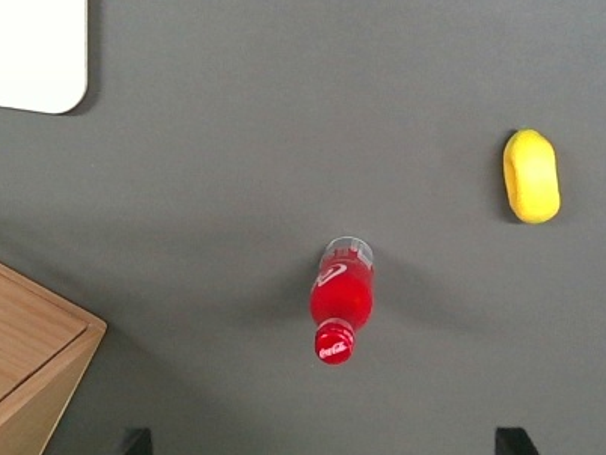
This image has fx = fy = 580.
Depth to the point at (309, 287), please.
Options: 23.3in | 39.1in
23.3in
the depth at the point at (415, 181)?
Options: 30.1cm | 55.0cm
55.0cm
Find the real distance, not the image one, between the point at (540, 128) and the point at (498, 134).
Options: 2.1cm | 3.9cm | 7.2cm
3.9cm
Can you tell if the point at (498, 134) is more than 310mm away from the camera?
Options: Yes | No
Yes
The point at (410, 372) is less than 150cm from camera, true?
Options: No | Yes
Yes
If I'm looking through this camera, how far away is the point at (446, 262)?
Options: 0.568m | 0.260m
0.568m
